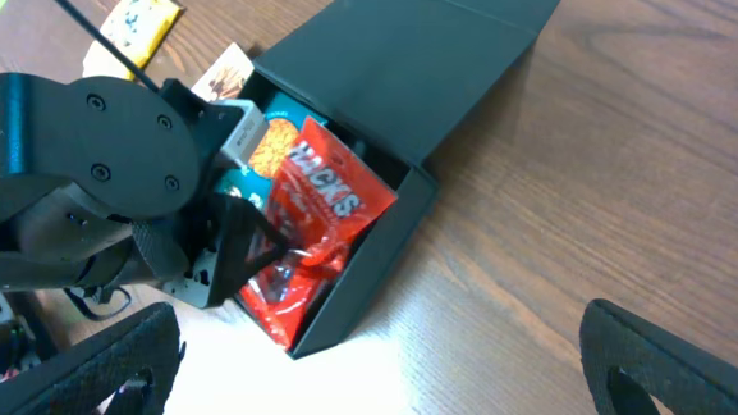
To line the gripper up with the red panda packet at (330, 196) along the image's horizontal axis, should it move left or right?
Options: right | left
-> left
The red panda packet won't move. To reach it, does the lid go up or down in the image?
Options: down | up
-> down
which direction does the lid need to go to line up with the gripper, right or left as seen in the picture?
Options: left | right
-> left
